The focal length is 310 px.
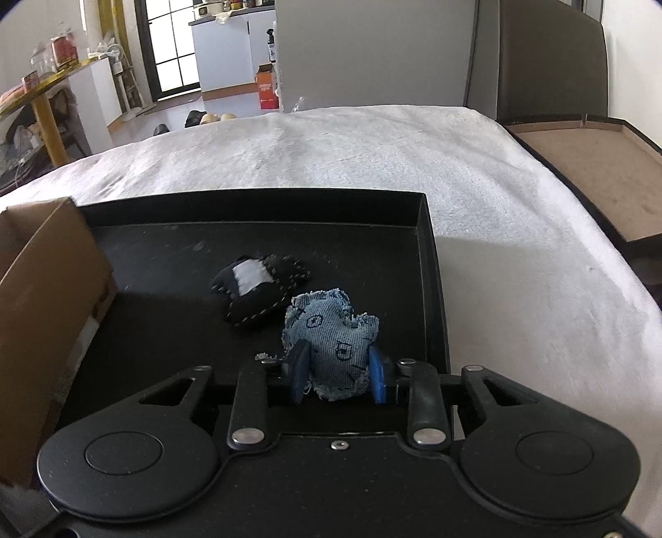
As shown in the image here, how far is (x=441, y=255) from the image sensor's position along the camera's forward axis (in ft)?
0.725

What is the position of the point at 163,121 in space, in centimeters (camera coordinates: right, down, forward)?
(-129.7, -111.1, 179.4)

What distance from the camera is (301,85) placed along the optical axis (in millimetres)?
1129

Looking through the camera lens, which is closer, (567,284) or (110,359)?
(110,359)

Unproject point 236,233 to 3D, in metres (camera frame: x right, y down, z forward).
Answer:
(-0.083, -0.032, 0.237)

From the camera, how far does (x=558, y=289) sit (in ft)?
0.621

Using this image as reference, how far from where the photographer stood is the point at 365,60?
1.075 metres

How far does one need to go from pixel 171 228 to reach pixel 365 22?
1.229m

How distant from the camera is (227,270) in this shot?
0.623 ft

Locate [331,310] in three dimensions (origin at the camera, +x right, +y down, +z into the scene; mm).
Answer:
(-4, 16, 128)

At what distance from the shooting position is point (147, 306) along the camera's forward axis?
0.630 ft

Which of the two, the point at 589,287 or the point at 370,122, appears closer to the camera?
the point at 589,287

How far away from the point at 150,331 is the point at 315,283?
119mm

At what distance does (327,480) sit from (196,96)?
2879mm

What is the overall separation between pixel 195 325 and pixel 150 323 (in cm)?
3.8

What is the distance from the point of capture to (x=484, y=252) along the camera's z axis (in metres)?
0.221

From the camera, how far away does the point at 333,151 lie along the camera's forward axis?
348 mm

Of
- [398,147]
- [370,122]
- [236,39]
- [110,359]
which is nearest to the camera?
[110,359]

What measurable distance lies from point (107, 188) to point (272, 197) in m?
0.316

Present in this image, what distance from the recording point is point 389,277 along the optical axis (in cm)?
20.2

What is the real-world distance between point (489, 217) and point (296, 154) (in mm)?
230

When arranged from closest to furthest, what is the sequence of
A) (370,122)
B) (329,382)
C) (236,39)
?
(329,382) < (370,122) < (236,39)
